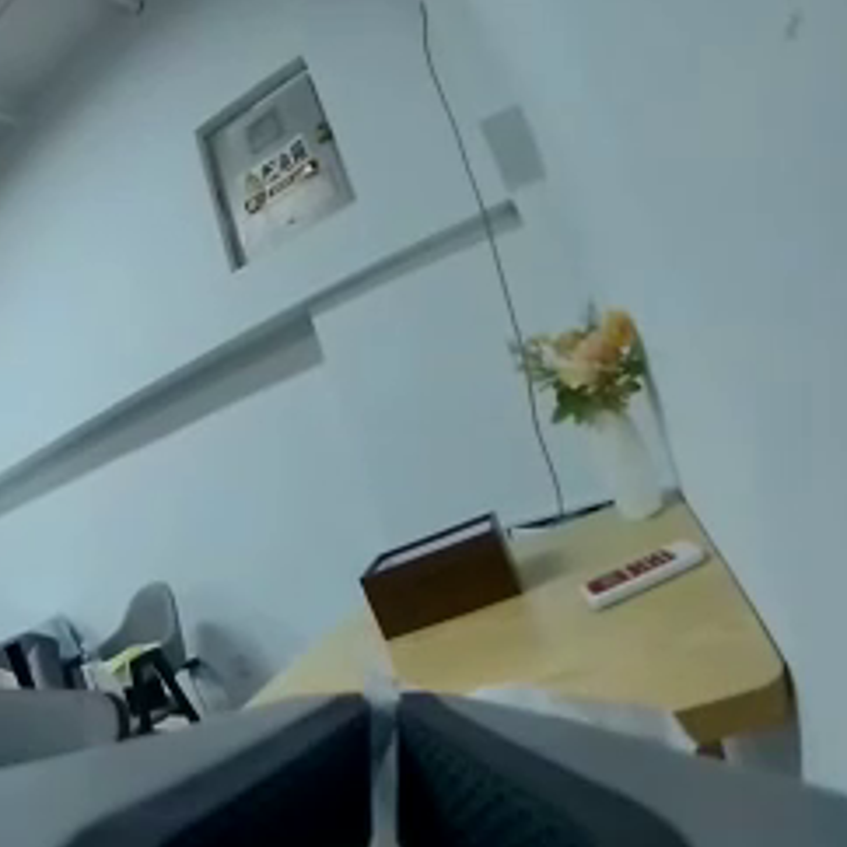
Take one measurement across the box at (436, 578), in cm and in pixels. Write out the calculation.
Real size ~ 20.5 cm
Edges: (368, 605), (508, 552)
Size in the image = sqrt((508 - 368)**2 + (605 - 552)**2) = 150 px
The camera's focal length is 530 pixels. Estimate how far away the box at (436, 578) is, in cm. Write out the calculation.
Distance = focal length * real size / size in the image = 530 * 20.5 / 150 = 72.4 cm
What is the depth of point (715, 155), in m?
0.179
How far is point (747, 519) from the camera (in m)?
0.346
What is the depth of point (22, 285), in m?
2.084
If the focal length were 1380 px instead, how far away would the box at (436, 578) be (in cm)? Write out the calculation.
Distance = focal length * real size / size in the image = 1380 * 20.5 / 150 = 188.6 cm
